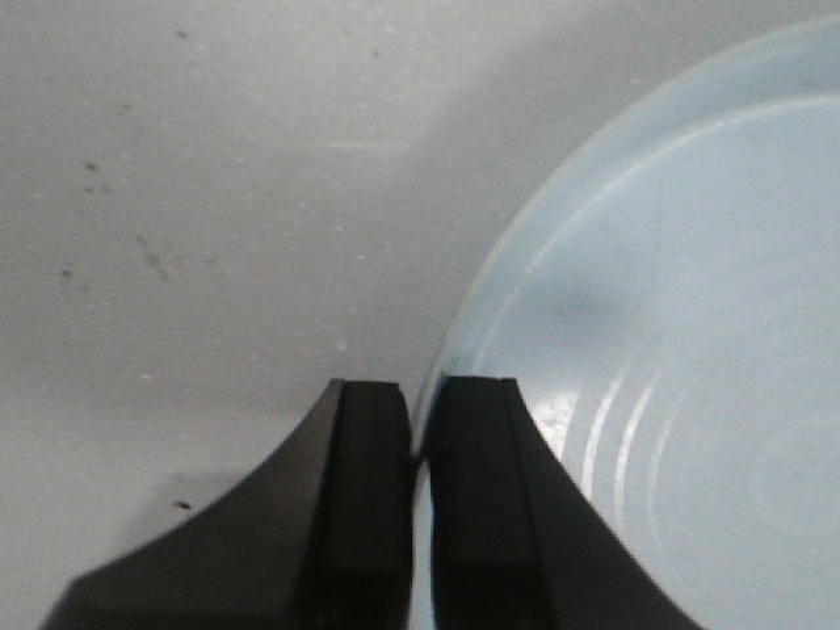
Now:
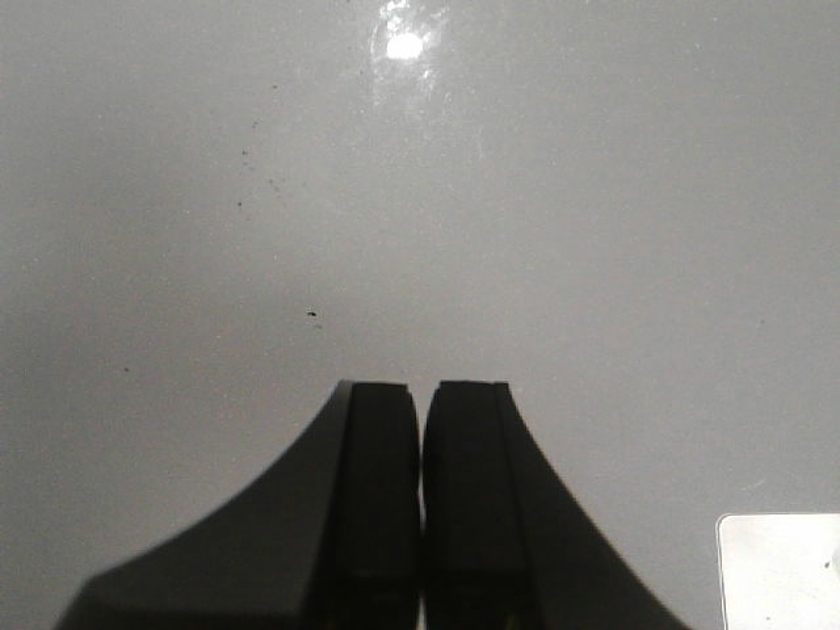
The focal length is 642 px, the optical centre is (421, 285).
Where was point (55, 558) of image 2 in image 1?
out of view
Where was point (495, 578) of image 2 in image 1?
on the gripper
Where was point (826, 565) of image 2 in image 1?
out of view
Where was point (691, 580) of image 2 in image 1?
out of view
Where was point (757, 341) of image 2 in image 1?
out of view
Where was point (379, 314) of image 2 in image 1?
hidden
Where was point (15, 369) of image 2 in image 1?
out of view
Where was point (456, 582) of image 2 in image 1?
on the gripper
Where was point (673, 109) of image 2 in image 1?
out of view
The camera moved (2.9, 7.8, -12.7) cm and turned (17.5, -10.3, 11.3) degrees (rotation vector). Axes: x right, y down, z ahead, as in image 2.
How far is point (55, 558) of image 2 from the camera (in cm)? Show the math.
Match in image 1: out of view, so can't triangulate
Depth by eye ≈ 23.8 cm
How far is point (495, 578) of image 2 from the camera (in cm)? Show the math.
Match in image 1: it moves with the camera, so can't triangulate
Depth by eye ≈ 7.0 cm
